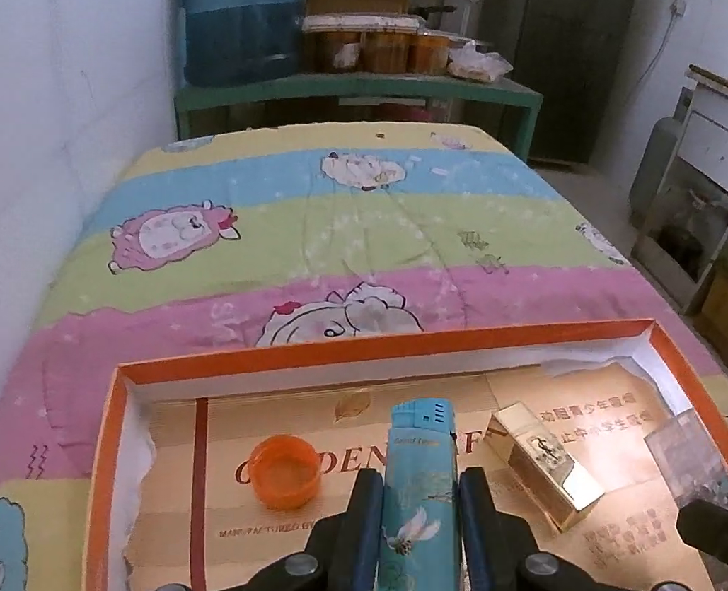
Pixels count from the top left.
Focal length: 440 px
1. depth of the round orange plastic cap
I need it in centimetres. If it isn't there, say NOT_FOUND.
Roughly 16.9 cm
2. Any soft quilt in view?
Yes
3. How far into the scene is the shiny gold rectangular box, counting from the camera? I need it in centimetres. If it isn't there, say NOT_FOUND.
Roughly 15.8 cm
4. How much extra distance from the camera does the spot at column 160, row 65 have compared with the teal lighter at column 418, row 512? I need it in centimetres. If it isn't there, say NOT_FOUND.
Roughly 54.2 cm
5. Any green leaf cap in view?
No
